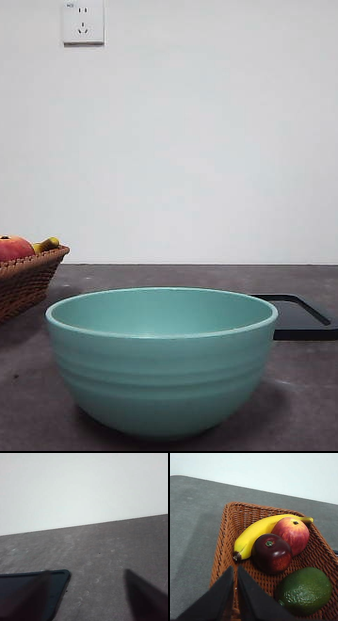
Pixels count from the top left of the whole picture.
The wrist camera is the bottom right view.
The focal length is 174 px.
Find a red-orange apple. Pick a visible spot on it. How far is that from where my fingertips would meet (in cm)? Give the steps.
Where the fingertips would meet: pixel (236, 570), depth ≈ 12.3 cm
Red-orange apple: pixel (292, 534), depth ≈ 31.5 cm
Ahead = object depth - fingertip depth = 31.5 - 12.3 = 19.2 cm
Right of the fingertips ≈ 10.1 cm
Down from the fingertips ≈ -1.9 cm
Distance = √(ahead² + right² + down²) = √(19.2² + 10.1² + (-1.9)²) = 21.8 cm
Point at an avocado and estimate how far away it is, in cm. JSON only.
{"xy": [304, 590], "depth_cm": 22.0}
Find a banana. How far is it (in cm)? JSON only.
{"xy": [258, 532], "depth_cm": 32.9}
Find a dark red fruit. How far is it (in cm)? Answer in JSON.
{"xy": [272, 553], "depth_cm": 26.3}
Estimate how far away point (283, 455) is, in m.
0.660
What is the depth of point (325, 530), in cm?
51.4
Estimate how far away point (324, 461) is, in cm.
66.9
